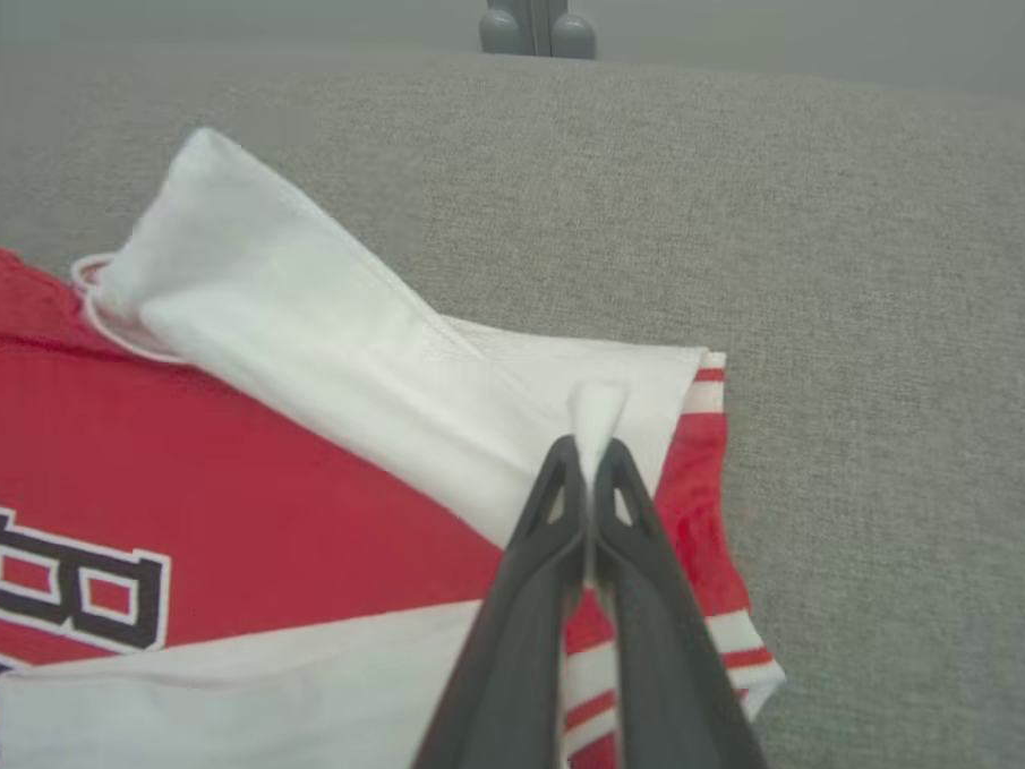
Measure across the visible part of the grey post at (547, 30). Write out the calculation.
True size ≈ 10.6 cm
Endpoints: (479, 30), (592, 30)
Apparent size = 592 − 479 = 113 px
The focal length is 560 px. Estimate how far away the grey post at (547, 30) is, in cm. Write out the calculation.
Distance from the camera = focal length × true size ÷ apparent size = 560 × 10.6 ÷ 113 = 52.5 cm
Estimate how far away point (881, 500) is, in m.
0.15
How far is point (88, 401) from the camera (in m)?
0.17
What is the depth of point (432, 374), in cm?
13.9
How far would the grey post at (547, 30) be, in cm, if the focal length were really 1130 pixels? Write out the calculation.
Distance from the camera = focal length × true size ÷ apparent size = 1130 × 10.6 ÷ 113 = 106.0 cm
